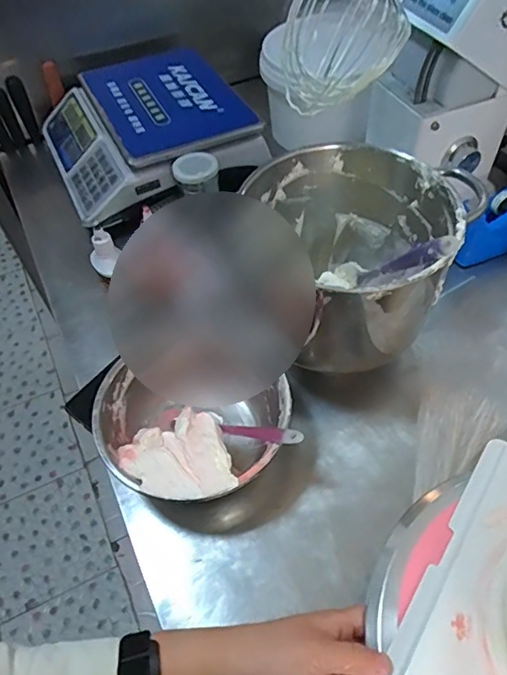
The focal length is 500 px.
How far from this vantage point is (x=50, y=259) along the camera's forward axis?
80.8 centimetres

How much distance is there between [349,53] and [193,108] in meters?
0.357

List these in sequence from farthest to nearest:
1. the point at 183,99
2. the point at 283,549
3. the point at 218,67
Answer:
the point at 218,67 > the point at 183,99 > the point at 283,549

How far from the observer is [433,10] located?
609 mm

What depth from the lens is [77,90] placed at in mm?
941

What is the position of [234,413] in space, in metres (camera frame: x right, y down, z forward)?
(-0.023, 0.093, 0.613)

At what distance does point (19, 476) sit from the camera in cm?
140.4

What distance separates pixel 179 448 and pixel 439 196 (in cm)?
38.7

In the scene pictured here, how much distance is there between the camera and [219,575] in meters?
0.509

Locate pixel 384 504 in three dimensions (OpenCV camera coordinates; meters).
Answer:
(0.144, 0.185, 0.542)

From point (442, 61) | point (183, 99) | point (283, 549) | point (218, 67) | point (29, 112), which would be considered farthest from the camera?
point (218, 67)

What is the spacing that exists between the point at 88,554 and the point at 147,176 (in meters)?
0.966

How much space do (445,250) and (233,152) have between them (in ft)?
1.580

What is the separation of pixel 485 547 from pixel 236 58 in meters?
1.073

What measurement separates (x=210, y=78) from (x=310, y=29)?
13.15 inches

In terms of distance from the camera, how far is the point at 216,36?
107.4 cm

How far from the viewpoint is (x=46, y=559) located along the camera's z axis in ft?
4.128

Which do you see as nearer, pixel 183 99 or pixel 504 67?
pixel 504 67

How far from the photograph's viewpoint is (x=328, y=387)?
0.699 meters

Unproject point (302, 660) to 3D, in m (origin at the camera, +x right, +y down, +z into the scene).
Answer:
(0.034, 0.219, 0.332)

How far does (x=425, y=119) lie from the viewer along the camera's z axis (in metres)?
0.663

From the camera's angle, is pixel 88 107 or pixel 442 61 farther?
pixel 88 107

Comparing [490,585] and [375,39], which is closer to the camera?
[490,585]
